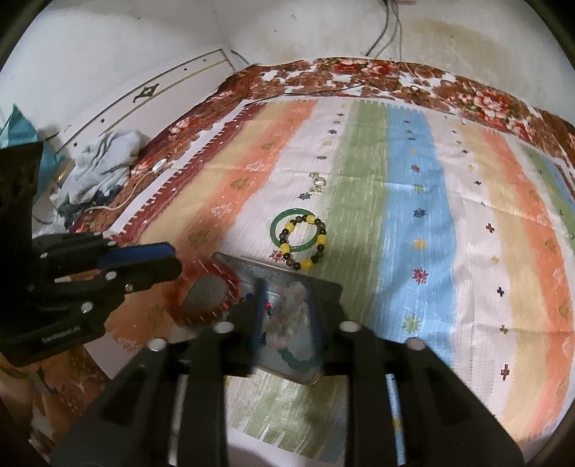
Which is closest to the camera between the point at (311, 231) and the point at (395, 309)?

point at (395, 309)

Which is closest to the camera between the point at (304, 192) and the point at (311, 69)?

point at (304, 192)

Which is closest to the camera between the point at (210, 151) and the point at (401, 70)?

point at (210, 151)

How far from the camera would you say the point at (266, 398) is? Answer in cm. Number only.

18.8

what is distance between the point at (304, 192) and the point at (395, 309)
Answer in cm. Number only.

23.7

